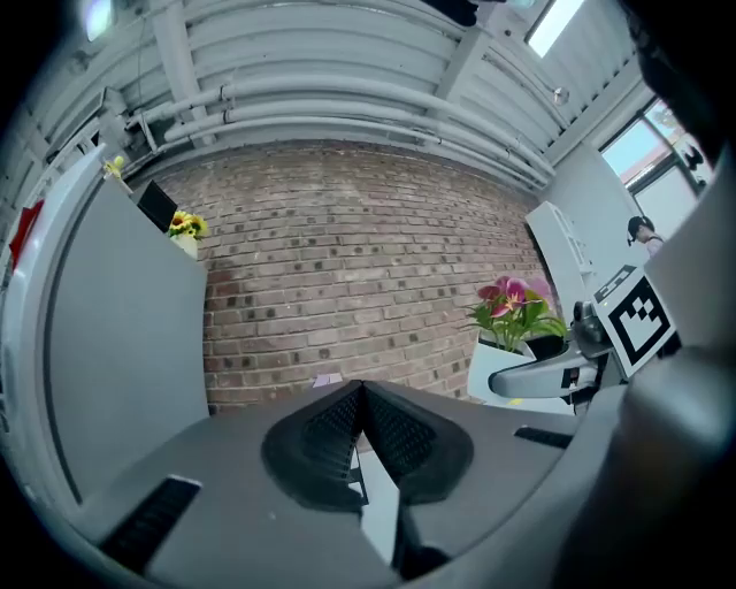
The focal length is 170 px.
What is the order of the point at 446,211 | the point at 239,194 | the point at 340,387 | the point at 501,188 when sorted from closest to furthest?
1. the point at 340,387
2. the point at 239,194
3. the point at 446,211
4. the point at 501,188

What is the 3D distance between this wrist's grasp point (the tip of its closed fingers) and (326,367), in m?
0.561

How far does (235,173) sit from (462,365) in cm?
166.3

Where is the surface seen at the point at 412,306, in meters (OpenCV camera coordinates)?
(0.194, 0.055, 0.751)

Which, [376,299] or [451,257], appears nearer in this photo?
[376,299]

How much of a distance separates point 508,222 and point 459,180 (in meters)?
0.578

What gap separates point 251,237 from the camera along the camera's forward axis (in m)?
0.686

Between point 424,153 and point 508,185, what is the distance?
123.9cm

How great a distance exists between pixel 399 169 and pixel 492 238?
0.830 m

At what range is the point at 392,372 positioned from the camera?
0.647 metres

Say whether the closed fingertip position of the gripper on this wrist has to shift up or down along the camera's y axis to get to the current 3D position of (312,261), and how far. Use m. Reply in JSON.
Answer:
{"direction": "up", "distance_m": 0.193}

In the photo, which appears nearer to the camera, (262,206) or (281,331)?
(281,331)

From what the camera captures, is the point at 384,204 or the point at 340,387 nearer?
the point at 340,387

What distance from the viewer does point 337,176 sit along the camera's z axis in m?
0.908

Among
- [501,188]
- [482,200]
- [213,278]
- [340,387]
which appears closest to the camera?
[340,387]

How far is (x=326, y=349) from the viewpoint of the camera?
0.622m

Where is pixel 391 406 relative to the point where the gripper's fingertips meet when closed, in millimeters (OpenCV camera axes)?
(4, 3, -32)

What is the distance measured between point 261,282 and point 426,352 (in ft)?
2.450

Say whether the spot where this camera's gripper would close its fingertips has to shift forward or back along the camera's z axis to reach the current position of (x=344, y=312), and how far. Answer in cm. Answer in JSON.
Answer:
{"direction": "forward", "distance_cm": 57.0}

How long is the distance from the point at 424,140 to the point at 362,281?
1.432 metres

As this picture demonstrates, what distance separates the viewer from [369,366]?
636mm

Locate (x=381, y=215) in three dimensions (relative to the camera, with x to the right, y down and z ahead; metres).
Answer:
(0.068, -0.419, 0.875)

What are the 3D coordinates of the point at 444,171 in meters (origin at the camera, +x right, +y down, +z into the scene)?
(0.636, -1.025, 1.205)

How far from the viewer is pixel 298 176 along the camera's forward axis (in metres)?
0.851

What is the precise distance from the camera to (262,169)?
82.1cm

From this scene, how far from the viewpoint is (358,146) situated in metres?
1.069

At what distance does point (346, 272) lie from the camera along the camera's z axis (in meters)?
0.733
